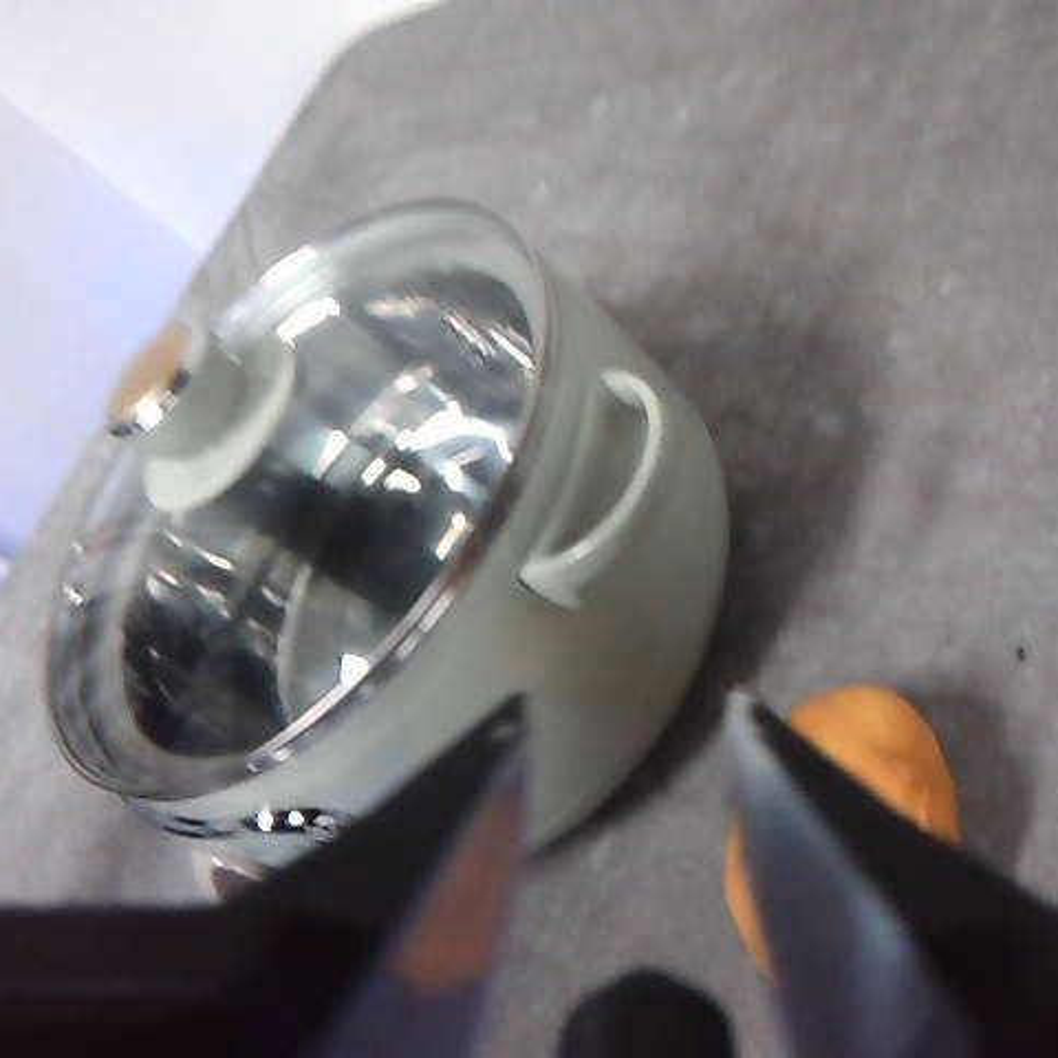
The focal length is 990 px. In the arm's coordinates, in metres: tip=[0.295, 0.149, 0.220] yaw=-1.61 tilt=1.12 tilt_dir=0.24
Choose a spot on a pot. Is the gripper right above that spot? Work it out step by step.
Pot: pixel (406, 497)
Where the gripper would land: (1002, 1034)
Error right in the image: about -0.203 m
Error up in the image: about 0.232 m
Image right, in the arm's axes = (cos(yaw), sin(yaw)) = (cos(-1.61), sin(-1.61)) = (-0.039, -0.999)
Image up, in the arm's axes = (-sin(yaw), cos(yaw)) = (0.999, -0.039)
Move = error right * image right + error up * image up = -0.203 * (-0.039, -0.999) + 0.232 * (0.999, -0.039) = (0.240, 0.194) m
Goal = tip + move = (0.295, 0.149) + (0.240, 0.194) = (0.535, 0.343) m
Length of the move = sqrt(0.240^2 + 0.194^2) = 0.309 m
Lined up (within 0.02 m)? 0.309 >= 0.02, so no
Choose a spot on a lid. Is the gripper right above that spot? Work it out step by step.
Lid: pixel (298, 501)
Where the gripper would land: (1002, 1034)
Error right in the image: about -0.244 m
Error up in the image: about 0.228 m
Image right, in the arm's axes = (cos(yaw), sin(yaw)) = (cos(-1.61), sin(-1.61)) = (-0.039, -0.999)
Image up, in the arm's axes = (-sin(yaw), cos(yaw)) = (0.999, -0.039)
Move = error right * image right + error up * image up = -0.244 * (-0.039, -0.999) + 0.228 * (0.999, -0.039) = (0.237, 0.235) m
Goal = tip + move = (0.295, 0.149) + (0.237, 0.235) = (0.532, 0.384) m
Length of the move = sqrt(0.237^2 + 0.235^2) = 0.334 m
Lined up (within 0.02 m)? 0.334 >= 0.02, so no
